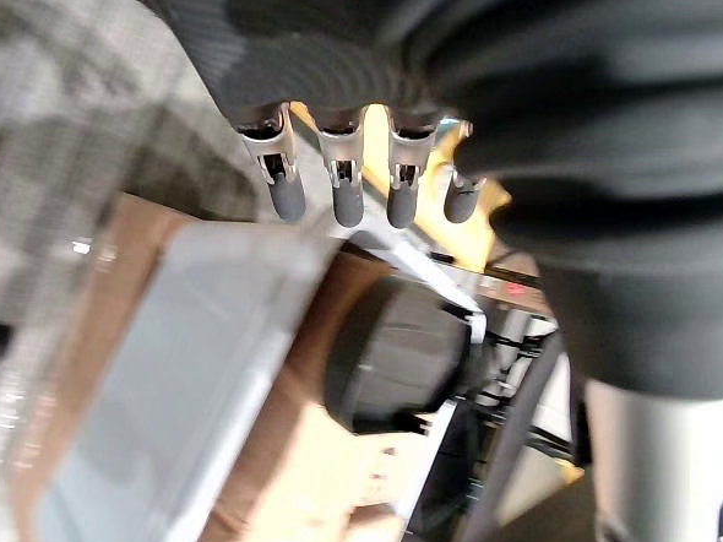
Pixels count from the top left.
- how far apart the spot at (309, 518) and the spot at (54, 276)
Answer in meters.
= 0.529
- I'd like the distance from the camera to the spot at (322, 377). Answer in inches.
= 11.6
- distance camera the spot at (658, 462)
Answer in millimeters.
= 60
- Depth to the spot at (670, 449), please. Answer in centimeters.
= 5.9
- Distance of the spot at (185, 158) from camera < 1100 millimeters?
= yes
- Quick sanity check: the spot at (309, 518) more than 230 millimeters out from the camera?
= yes
